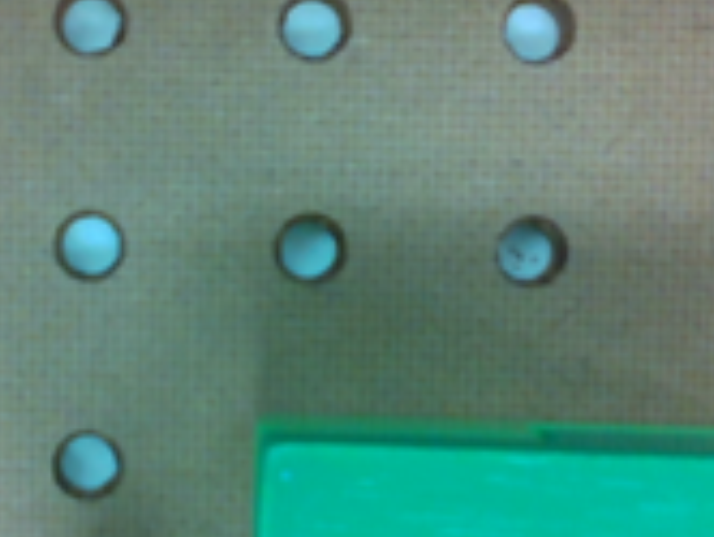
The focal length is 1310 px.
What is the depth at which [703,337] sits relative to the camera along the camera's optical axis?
0.155 meters

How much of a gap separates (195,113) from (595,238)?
0.048 metres

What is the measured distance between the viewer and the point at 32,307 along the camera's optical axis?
148 millimetres

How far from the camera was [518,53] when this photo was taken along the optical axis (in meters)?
0.156

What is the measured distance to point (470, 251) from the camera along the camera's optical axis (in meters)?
0.153

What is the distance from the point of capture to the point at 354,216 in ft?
0.497

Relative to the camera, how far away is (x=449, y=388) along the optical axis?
15.2 centimetres

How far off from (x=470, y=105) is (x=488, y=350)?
0.028 metres

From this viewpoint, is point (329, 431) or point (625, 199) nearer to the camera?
point (329, 431)

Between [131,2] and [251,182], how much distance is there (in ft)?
0.080

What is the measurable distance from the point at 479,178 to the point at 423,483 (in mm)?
45

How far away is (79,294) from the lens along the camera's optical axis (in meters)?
0.148

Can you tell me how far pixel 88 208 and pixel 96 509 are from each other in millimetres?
35

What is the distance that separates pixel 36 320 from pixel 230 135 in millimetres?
31

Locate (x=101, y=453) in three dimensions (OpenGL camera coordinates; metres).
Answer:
(-0.030, -0.021, -0.150)

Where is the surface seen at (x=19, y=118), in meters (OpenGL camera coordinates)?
(-0.038, 0.017, -0.148)

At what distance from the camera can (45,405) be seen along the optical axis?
0.148 metres

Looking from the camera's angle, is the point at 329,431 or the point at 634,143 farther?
the point at 634,143

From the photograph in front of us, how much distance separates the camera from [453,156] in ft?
0.501

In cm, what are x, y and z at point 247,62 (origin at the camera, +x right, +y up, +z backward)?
(-1.2, 2.3, -15.0)
